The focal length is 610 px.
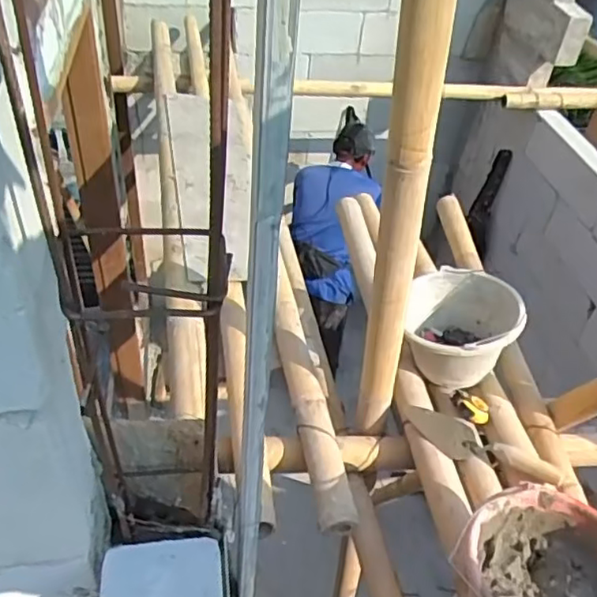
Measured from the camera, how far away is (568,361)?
2.30 meters

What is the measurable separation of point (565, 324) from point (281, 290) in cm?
133.0

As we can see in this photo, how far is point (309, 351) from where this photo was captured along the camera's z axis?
1314 millimetres

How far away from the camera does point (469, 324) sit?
1.29 meters

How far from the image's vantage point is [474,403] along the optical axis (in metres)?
1.17

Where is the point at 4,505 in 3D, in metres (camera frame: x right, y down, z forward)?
(-0.216, 0.152, 0.451)

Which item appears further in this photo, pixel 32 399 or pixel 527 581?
pixel 527 581

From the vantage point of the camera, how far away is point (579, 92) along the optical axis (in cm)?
236.5

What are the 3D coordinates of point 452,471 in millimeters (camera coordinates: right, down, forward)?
(275, 307, 1092)

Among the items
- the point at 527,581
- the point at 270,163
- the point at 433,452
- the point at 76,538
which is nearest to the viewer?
the point at 270,163

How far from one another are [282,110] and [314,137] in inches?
104.81

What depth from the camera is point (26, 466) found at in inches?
16.52

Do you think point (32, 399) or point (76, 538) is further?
point (76, 538)

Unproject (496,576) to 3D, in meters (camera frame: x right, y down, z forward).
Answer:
(0.279, 0.391, 0.865)

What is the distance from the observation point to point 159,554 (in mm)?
517

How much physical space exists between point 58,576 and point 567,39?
2.31 metres

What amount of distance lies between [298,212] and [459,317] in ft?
4.70

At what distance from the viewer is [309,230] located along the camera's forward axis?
2450mm

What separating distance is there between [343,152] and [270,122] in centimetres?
230.3

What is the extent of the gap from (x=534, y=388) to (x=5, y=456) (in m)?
1.06

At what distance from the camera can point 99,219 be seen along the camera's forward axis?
2.10 m

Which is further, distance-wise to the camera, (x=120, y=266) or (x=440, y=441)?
(x=120, y=266)

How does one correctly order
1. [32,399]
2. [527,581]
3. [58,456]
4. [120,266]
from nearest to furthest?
1. [32,399]
2. [58,456]
3. [527,581]
4. [120,266]
